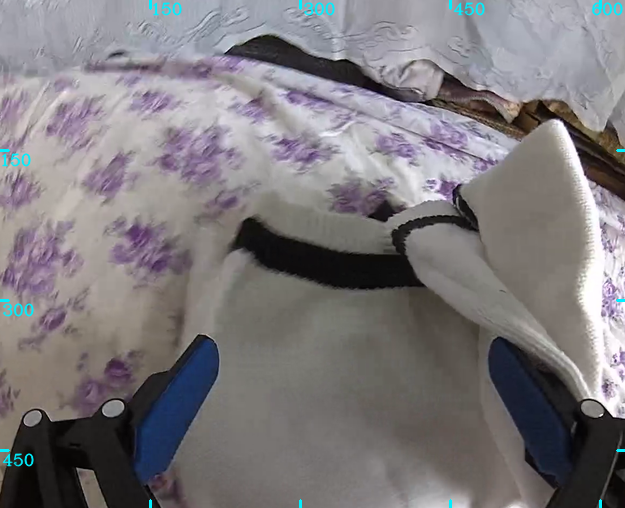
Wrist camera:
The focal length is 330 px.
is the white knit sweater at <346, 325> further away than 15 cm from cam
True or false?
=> true
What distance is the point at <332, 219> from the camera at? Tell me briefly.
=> Around 22.5 cm.
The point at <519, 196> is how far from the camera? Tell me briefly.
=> About 10.8 cm.
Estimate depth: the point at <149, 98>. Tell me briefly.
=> 27.9 cm or so.
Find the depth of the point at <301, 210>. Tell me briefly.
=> About 22.4 cm from the camera.
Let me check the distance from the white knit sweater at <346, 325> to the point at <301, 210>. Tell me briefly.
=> Around 8.3 cm, point to point.
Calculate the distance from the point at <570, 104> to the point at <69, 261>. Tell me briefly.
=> Roughly 62.8 cm in a straight line.
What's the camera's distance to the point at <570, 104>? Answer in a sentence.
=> It's roughly 35.4 cm from the lens.
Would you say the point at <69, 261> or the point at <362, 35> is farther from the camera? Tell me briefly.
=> The point at <362, 35>.
